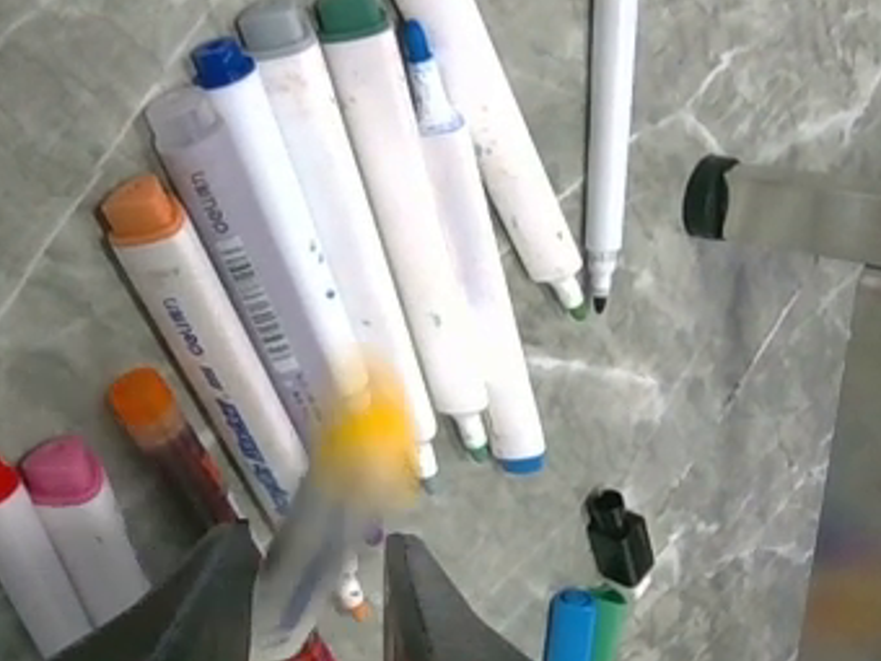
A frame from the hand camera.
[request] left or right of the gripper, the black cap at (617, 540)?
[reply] right
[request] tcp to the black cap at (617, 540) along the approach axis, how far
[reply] 8.1 centimetres
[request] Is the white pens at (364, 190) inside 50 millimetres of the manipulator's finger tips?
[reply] no
